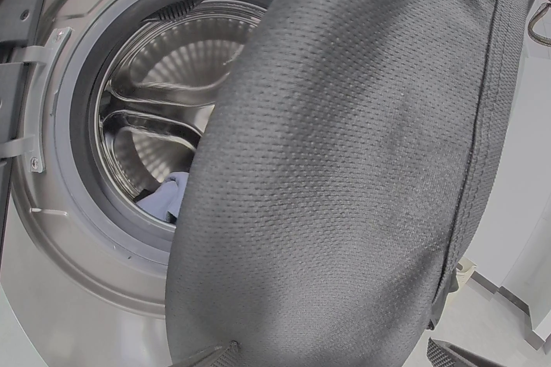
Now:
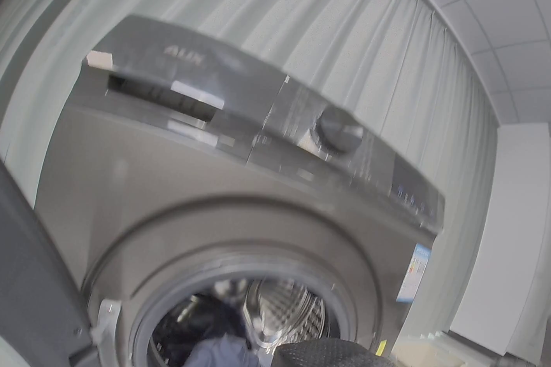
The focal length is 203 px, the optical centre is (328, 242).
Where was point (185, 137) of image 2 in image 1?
out of view
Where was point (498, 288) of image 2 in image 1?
[504, 217]
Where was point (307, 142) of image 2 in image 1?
out of view
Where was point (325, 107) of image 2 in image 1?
out of view
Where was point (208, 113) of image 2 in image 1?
out of view
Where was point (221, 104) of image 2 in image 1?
out of view
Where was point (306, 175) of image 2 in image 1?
out of view
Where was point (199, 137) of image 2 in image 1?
out of view
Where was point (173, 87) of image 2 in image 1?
out of view
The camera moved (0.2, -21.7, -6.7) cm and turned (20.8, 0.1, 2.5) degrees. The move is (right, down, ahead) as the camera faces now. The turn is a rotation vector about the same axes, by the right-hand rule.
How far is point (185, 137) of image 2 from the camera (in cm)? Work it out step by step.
Match in image 1: out of view, so can't triangulate
Depth ≈ 14.9 cm
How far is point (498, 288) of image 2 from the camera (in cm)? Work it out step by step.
Match in image 1: (504, 217)
Lens distortion: too large to triangulate
Depth ≈ 175.3 cm
